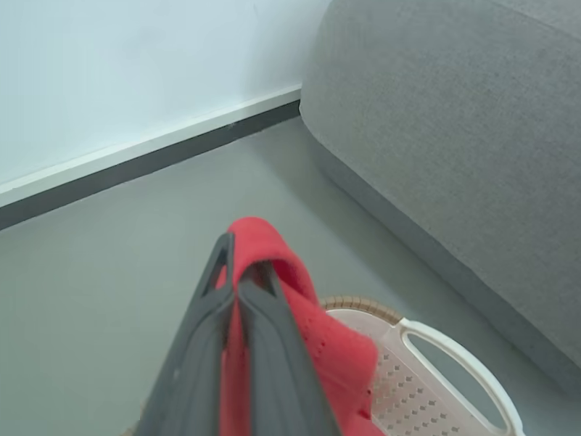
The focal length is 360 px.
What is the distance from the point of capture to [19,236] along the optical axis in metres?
0.423

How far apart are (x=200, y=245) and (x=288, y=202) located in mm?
159

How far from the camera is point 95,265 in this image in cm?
42.2

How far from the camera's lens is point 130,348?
1.210 ft

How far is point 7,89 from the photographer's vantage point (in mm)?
336

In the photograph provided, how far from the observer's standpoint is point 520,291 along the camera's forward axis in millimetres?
365

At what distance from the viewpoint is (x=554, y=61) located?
0.971 feet

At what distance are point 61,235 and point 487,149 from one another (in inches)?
19.89

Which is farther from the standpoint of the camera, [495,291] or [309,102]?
[309,102]

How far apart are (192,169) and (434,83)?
363 millimetres

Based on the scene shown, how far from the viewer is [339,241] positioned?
52.6 cm

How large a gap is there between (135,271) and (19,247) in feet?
0.536

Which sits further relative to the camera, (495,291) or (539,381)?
(539,381)

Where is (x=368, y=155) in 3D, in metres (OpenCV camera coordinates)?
(0.092, -0.074, 0.438)

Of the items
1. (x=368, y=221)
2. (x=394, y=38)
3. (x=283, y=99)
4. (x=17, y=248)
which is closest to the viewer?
(x=394, y=38)

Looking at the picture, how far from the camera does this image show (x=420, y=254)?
46.5 centimetres

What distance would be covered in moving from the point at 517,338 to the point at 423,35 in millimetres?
329

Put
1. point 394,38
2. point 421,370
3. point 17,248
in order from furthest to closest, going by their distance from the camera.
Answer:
point 17,248, point 394,38, point 421,370

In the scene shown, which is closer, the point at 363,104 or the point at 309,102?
the point at 363,104

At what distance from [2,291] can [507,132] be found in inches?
22.09

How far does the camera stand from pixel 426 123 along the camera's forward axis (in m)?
0.371

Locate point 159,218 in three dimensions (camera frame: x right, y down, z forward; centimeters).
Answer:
(-19.0, 0.0, 49.0)

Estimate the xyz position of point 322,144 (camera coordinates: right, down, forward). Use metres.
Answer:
(0.043, -0.100, 0.489)
